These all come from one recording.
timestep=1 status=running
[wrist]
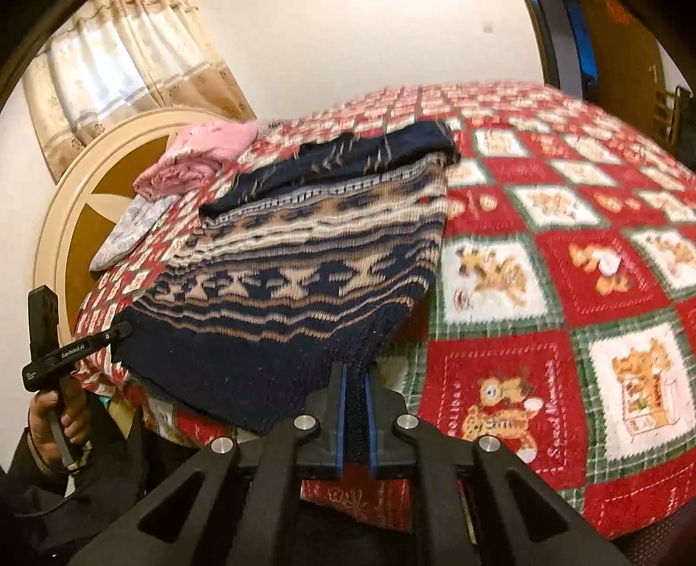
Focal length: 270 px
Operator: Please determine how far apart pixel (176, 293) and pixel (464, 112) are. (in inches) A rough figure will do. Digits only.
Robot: 27
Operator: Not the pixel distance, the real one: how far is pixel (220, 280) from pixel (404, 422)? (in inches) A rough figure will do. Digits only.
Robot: 11
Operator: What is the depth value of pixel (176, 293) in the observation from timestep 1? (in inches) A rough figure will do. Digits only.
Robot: 12
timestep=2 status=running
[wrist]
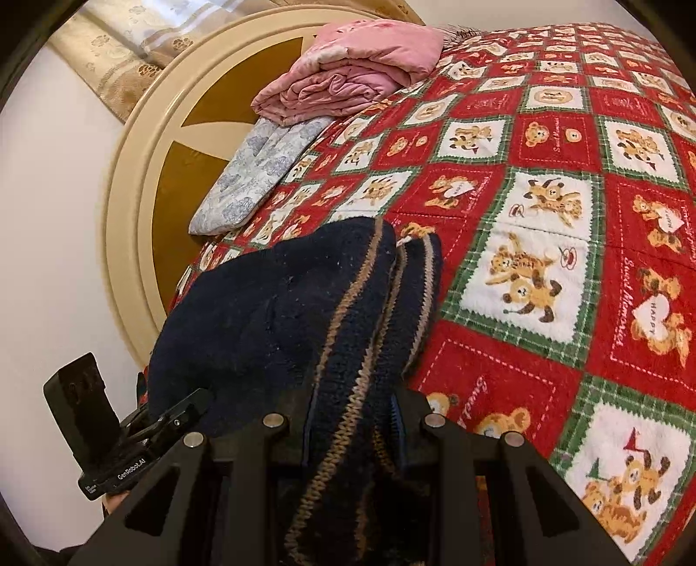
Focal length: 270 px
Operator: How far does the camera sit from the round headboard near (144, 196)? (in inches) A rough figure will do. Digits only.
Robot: 22
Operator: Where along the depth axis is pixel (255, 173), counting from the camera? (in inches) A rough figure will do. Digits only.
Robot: 22
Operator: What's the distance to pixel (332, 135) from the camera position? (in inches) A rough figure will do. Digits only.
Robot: 19
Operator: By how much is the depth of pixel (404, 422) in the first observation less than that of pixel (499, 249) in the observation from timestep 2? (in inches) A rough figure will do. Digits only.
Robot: 3
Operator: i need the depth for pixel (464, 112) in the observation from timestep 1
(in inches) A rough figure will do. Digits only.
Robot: 19
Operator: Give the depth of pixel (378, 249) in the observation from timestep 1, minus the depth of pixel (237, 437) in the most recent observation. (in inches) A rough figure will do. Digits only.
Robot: 7
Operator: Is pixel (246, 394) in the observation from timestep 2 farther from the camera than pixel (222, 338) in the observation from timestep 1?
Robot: no
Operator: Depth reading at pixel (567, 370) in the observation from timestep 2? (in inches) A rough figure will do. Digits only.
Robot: 4
